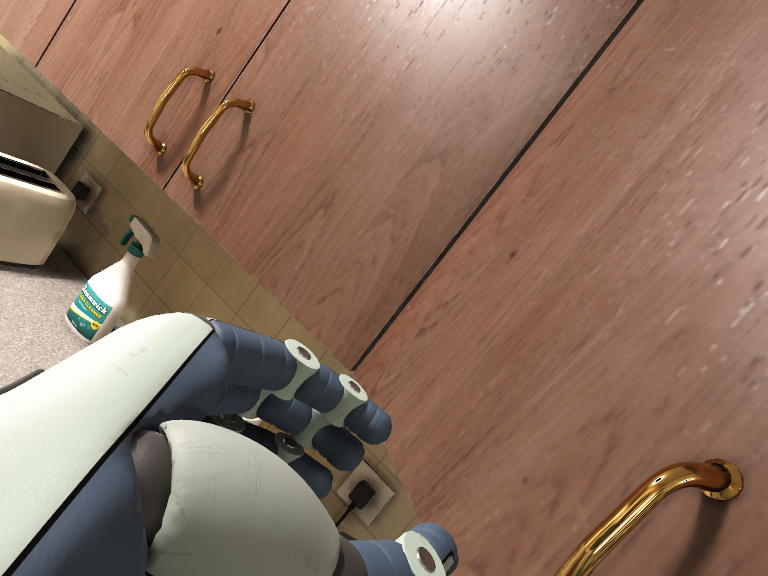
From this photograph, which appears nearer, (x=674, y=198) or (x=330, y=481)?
(x=330, y=481)

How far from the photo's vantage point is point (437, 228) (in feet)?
1.856

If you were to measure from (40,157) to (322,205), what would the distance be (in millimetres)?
1027

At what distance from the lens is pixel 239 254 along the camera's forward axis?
661mm

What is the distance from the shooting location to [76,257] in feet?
4.178

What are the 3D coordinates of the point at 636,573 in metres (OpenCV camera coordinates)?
(0.131, 0.149, 0.258)

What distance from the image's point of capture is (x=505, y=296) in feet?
1.460

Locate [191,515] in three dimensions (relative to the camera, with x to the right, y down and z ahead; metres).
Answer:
(-0.027, 0.032, 0.070)

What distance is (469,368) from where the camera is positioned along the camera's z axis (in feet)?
1.422

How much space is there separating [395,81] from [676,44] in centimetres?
30.0

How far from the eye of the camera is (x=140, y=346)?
0.298 ft

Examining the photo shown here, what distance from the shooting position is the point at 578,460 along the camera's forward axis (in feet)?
1.028

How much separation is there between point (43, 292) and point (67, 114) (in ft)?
1.646

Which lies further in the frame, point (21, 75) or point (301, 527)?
point (21, 75)

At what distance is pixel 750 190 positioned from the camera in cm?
31.7

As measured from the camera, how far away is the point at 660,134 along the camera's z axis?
0.401 meters

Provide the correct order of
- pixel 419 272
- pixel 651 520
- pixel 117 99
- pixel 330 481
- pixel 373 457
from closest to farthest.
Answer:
pixel 330 481
pixel 651 520
pixel 419 272
pixel 117 99
pixel 373 457

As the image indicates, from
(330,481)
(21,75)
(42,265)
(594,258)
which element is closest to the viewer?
(330,481)

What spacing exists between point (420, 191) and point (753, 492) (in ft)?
1.388

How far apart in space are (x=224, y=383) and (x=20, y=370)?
3.149ft

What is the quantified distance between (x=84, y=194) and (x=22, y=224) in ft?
0.808

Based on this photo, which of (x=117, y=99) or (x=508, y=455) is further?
(x=117, y=99)

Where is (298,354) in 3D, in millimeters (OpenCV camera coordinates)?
(-25, 20, 146)
